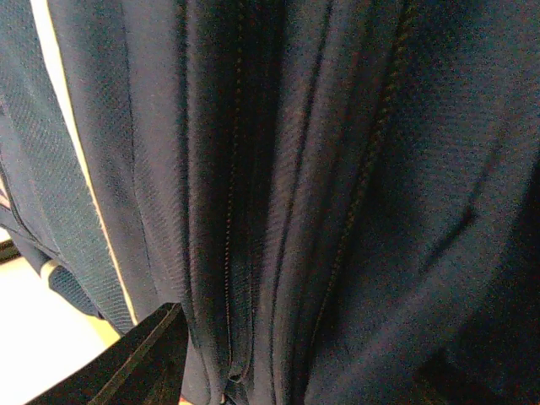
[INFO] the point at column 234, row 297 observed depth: 0.10 metres
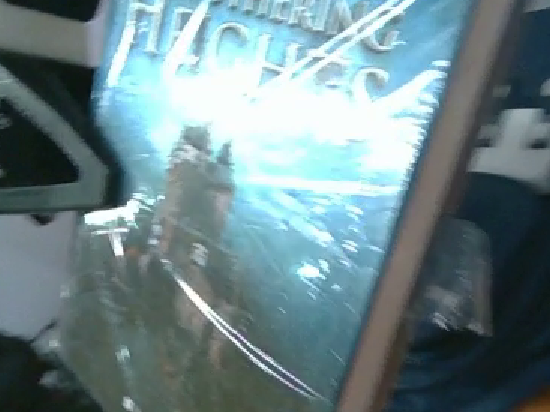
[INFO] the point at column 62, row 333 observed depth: 0.25 metres
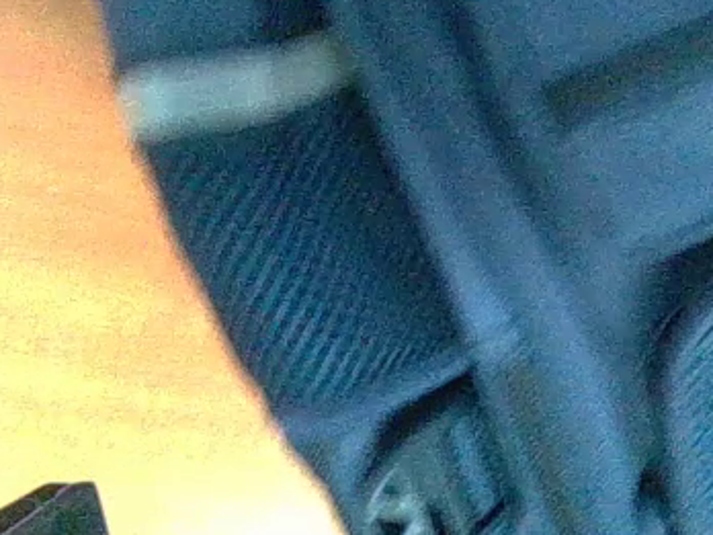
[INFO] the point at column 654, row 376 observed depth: 0.17 metres
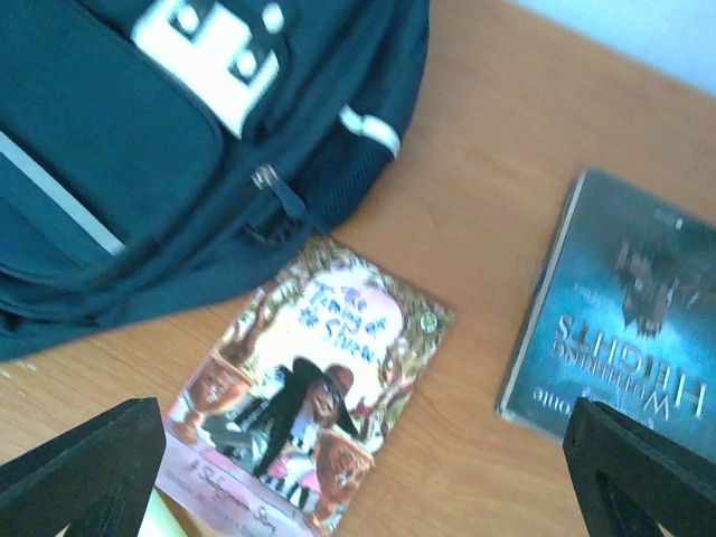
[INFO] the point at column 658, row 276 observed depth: 0.34 metres
